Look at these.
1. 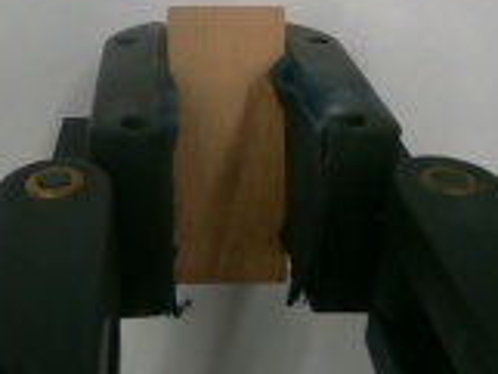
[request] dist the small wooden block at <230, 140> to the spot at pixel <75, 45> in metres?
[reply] Roughly 0.030 meters.
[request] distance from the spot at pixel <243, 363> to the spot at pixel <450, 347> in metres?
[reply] About 0.051 meters.
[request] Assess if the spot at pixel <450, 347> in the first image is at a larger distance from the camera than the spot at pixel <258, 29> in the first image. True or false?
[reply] false
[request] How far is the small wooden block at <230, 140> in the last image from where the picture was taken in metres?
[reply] The small wooden block at <230, 140> in the last image sits about 0.098 meters away.
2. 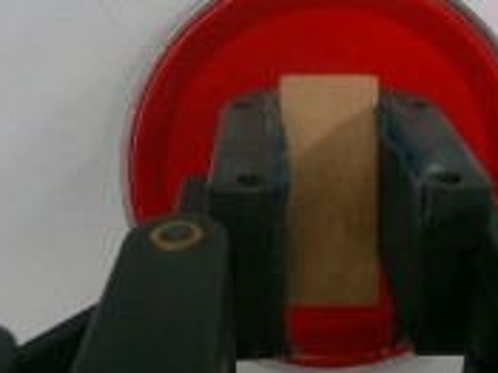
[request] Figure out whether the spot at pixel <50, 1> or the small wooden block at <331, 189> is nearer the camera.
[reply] The small wooden block at <331, 189> is closest.
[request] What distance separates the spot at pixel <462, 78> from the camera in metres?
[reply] The spot at pixel <462, 78> sits about 0.113 meters away.
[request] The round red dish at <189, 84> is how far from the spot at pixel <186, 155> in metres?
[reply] Approximately 0.014 meters.
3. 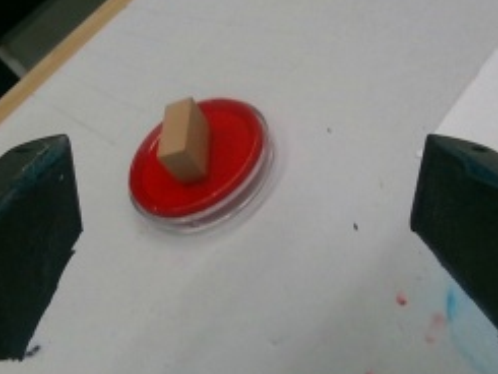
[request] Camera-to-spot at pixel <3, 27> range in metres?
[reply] Close to 1.466 meters.
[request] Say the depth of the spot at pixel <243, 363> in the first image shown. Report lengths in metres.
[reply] I'd say 0.112 meters.
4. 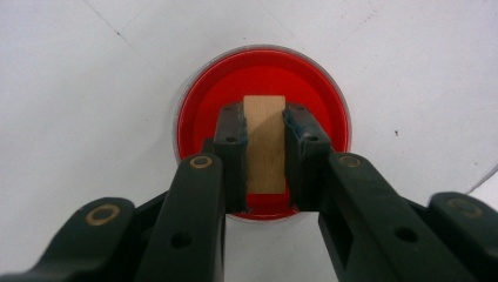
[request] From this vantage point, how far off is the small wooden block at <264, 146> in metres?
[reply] Looks like 0.102 meters.
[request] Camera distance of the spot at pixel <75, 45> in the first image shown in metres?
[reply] Approximately 0.103 meters.
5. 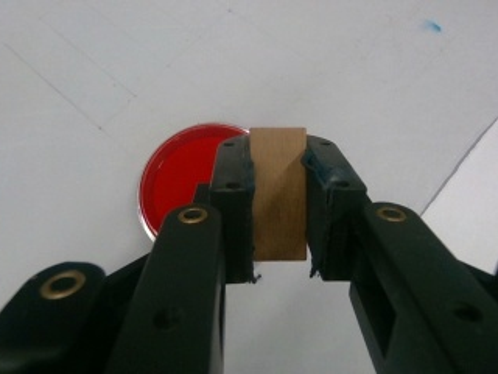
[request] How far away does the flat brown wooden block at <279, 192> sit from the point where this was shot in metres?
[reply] It's roughly 0.102 meters from the lens.
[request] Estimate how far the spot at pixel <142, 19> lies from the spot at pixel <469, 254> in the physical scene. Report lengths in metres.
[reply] Roughly 0.254 meters in a straight line.
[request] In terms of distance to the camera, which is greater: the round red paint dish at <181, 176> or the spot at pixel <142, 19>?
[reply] The spot at pixel <142, 19> is farther.
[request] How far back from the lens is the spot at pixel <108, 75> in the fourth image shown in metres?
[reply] Around 0.127 meters.
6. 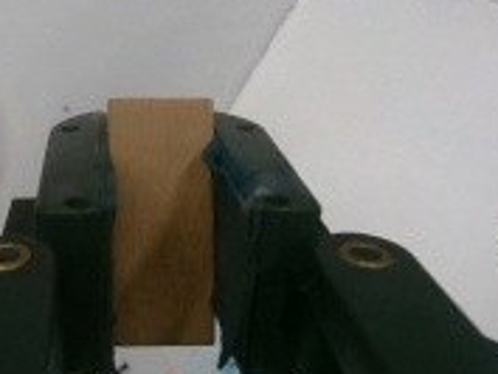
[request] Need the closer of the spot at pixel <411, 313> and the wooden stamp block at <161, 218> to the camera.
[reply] The spot at pixel <411, 313>, it seems.
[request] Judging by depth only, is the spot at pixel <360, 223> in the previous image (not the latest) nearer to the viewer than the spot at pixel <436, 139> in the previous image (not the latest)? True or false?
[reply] true
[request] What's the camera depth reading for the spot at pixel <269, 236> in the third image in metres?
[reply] 0.196 meters from the camera.
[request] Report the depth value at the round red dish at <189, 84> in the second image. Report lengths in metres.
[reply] Estimated at 0.121 meters.
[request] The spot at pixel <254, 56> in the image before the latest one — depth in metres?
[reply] I'd say 0.223 meters.
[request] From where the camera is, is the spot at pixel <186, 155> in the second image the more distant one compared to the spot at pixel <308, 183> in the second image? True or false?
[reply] true
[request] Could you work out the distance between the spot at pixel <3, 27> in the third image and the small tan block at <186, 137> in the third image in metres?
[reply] Best guess: 1.597 meters.
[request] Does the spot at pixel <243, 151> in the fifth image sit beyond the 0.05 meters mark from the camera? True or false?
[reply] true
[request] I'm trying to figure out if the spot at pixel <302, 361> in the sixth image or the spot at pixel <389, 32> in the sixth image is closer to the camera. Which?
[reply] The spot at pixel <302, 361> in the sixth image sits closer.
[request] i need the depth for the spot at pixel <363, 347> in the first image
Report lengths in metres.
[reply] 0.114 meters, roughly.
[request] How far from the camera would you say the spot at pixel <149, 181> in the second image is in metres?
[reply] Roughly 0.123 meters from the viewpoint.
